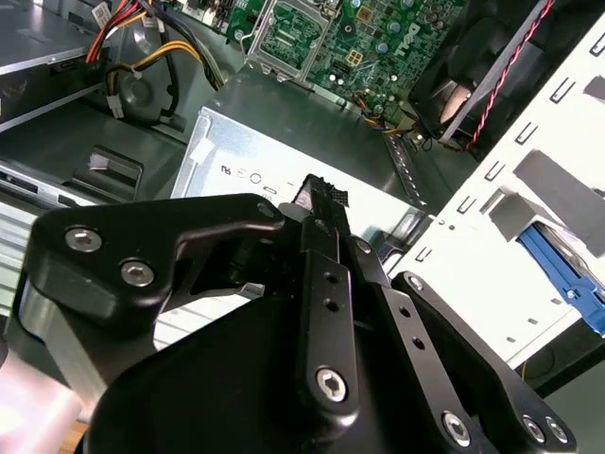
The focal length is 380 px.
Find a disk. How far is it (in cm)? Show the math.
Position in the image: (560, 270)
Edges: (557, 288), (586, 265)
Apparent size = sqrt((586 - 557)**2 + (288 - 265)**2) = 37 px
Physical size ~ 3.1 cm
Distance = focal length * physical size / apparent size = 380 * 3.1 / 37 = 31.8 cm
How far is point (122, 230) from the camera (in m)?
0.078
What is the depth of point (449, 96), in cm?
22.9
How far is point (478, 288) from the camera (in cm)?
45.2
